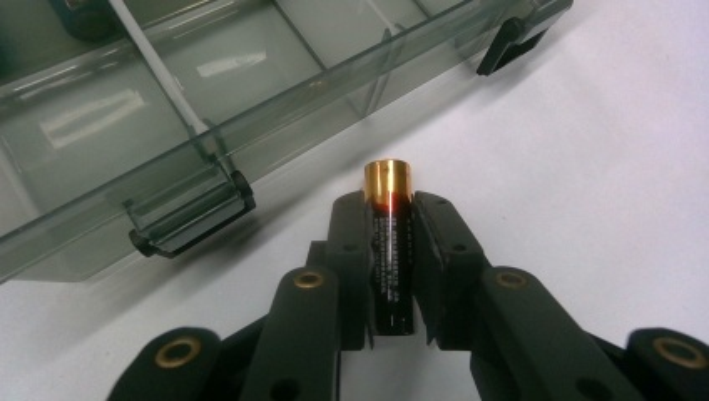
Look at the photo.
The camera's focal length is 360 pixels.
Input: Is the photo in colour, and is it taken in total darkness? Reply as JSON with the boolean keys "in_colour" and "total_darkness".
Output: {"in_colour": true, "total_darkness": false}
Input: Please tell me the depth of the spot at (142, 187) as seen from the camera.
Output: 69 mm
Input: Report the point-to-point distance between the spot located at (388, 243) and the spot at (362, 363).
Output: 37 mm
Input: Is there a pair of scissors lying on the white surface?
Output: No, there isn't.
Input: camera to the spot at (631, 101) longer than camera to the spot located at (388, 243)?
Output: yes
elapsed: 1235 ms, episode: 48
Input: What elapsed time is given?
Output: 1235 ms
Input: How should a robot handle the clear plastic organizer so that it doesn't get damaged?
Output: Hold it gently by its sturdy outer walls and avoid pulling on the latches.
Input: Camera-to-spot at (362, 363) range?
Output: 103 mm
